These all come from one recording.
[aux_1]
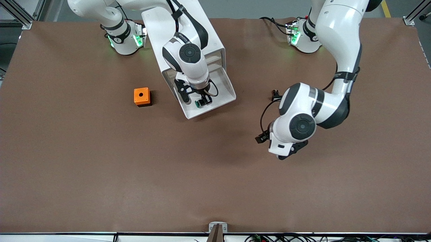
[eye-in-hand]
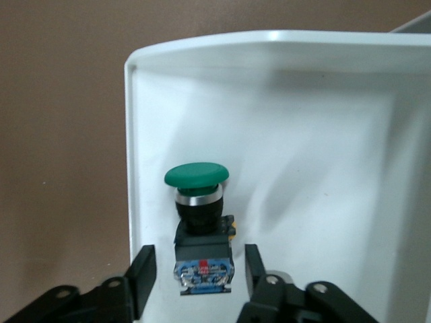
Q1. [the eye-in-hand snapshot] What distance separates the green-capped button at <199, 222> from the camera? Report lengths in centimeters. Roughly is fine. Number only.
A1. 13

